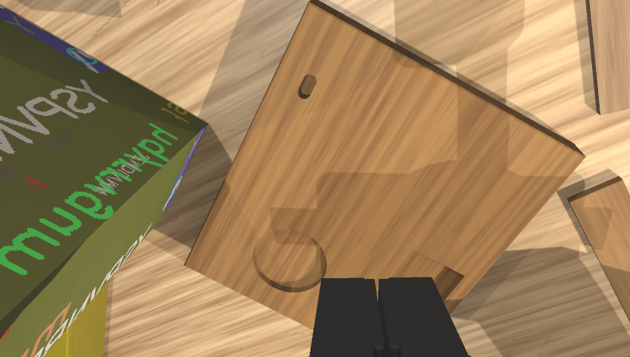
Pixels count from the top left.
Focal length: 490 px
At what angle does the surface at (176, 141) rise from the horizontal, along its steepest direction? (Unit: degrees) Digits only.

90

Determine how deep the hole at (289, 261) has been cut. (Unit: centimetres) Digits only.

0.3

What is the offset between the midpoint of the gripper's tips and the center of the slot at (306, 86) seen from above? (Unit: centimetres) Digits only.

4.2

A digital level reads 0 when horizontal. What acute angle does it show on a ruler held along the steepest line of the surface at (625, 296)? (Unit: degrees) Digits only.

0

